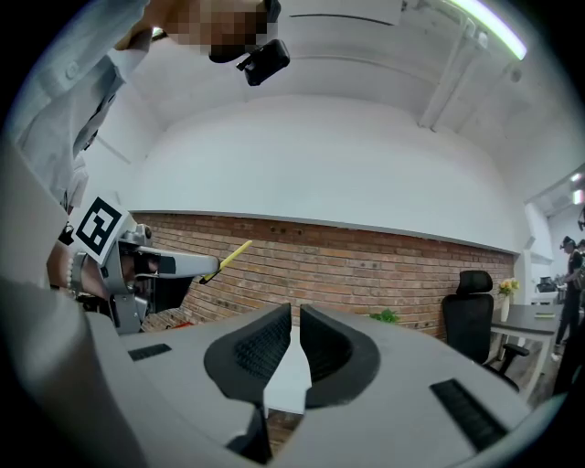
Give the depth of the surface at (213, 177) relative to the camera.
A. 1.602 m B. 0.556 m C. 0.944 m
C
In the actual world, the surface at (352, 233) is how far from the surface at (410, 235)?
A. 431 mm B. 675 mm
A
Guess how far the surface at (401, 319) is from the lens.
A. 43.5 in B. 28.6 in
B
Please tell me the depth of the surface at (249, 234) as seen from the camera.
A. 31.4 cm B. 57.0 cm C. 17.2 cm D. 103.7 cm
D
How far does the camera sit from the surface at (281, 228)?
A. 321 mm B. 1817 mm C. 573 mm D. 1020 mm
D
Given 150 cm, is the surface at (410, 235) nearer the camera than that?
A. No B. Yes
B
